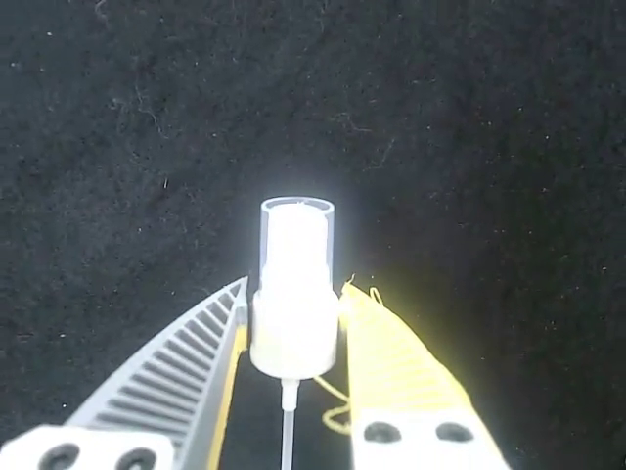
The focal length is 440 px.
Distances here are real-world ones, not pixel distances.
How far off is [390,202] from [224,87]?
0.073 m

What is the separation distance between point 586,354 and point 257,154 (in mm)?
153

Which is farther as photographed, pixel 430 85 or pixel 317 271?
pixel 430 85

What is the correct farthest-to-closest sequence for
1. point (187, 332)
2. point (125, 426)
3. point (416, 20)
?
point (416, 20)
point (187, 332)
point (125, 426)

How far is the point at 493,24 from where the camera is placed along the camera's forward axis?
153 millimetres

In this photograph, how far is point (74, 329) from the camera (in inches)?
6.87

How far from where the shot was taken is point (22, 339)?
17.5 centimetres

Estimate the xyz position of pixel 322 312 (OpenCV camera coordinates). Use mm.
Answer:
(6, 22, 119)

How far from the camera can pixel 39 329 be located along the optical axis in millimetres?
174

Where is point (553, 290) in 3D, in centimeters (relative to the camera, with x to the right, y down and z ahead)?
(9.8, 2.4, 17.3)

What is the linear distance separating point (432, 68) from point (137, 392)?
136 mm

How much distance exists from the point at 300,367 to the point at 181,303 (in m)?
0.072

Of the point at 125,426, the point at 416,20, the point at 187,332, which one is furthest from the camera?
the point at 416,20

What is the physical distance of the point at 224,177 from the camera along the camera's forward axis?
0.536 feet

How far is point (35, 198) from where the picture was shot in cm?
16.4

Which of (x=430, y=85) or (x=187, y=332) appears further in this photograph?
(x=430, y=85)

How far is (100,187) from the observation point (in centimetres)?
16.4

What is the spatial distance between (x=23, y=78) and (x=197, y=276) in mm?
92

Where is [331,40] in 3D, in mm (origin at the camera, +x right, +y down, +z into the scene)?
(10, -65, 154)

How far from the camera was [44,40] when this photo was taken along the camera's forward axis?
0.502 feet

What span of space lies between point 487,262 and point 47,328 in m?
0.173

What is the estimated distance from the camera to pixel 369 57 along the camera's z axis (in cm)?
15.5

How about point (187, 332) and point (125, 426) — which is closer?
point (125, 426)
